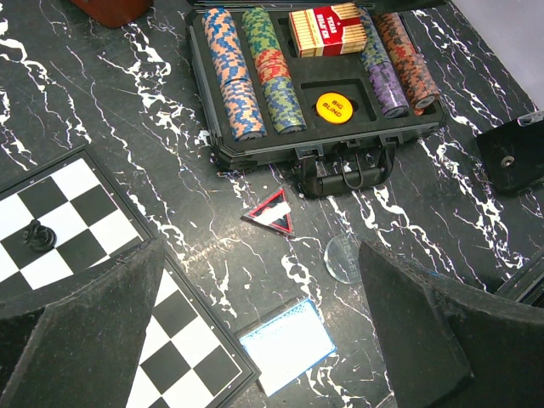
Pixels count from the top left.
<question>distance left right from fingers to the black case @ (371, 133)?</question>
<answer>Best guess: 14 centimetres to the right.</answer>
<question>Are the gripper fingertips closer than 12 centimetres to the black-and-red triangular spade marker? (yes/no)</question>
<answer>No.</answer>
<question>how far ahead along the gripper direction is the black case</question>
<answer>Looks like 26 centimetres.</answer>
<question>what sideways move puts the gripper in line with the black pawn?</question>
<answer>Looks like 21 centimetres to the left.</answer>
